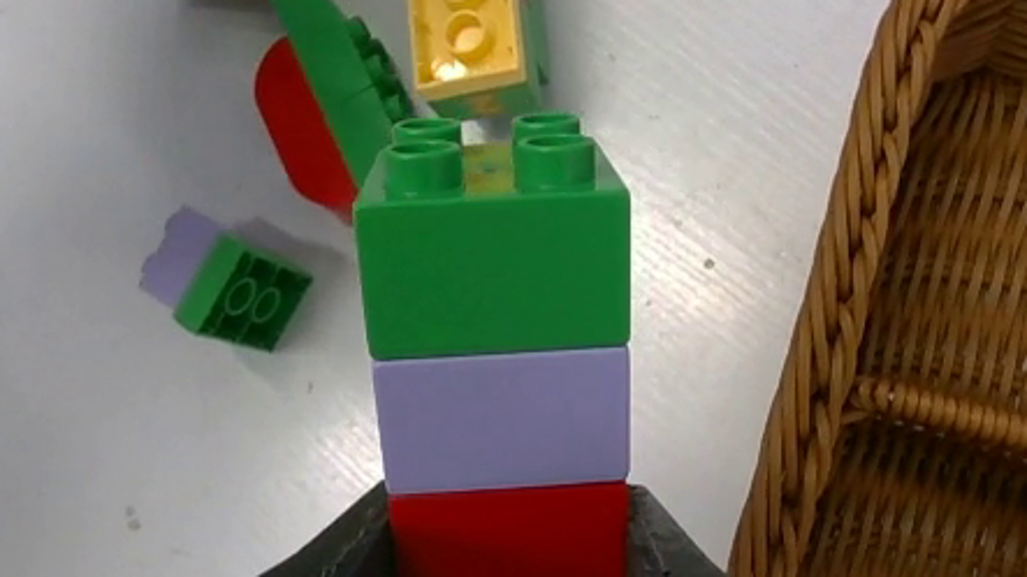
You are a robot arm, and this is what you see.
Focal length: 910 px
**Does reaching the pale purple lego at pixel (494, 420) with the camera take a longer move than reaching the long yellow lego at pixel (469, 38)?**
no

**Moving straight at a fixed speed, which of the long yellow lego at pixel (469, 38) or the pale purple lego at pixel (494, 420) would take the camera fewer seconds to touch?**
the pale purple lego

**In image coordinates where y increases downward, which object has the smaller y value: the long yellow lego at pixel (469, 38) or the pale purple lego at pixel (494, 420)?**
the long yellow lego

